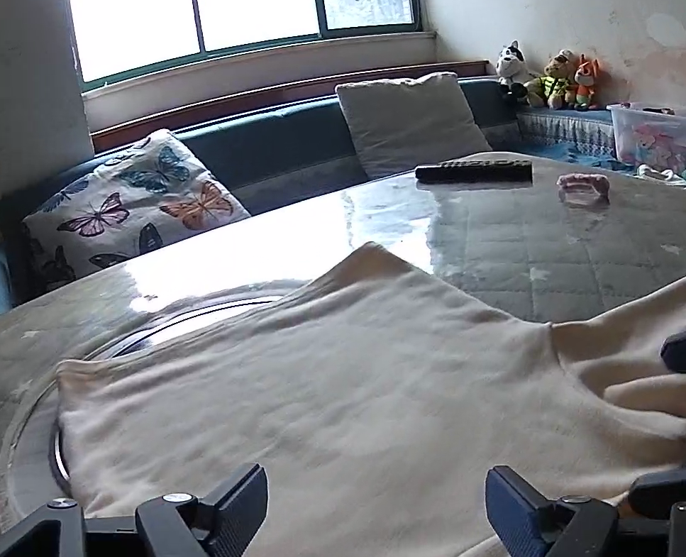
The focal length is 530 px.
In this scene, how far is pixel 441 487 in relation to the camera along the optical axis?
0.20 metres

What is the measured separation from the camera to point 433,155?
2085 millimetres

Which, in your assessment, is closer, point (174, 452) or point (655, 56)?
point (174, 452)

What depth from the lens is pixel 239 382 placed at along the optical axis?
1.042ft

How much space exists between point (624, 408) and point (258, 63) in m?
2.69

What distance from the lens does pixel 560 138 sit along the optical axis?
2170mm

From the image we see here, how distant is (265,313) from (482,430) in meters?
0.21

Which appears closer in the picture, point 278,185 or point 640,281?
point 640,281

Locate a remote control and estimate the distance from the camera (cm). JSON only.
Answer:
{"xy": [472, 172], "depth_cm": 68.9}

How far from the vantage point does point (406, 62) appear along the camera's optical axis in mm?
2951

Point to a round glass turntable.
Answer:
(40, 417)

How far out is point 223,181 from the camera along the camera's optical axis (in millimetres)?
1899

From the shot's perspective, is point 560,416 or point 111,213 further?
point 111,213

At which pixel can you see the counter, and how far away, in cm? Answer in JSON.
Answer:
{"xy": [588, 246], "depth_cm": 42.8}

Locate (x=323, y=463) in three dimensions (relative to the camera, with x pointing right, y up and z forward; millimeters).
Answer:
(-10, -86, 236)

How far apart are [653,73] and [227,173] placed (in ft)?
5.81

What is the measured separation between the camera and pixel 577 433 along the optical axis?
215 millimetres

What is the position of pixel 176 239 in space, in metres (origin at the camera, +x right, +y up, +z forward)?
(-0.489, 0.122, 1.496)

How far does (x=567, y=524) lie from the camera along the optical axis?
0.09 meters

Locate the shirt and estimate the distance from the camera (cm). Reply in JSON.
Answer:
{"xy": [374, 387], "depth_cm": 28.8}

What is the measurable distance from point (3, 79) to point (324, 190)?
4.431ft
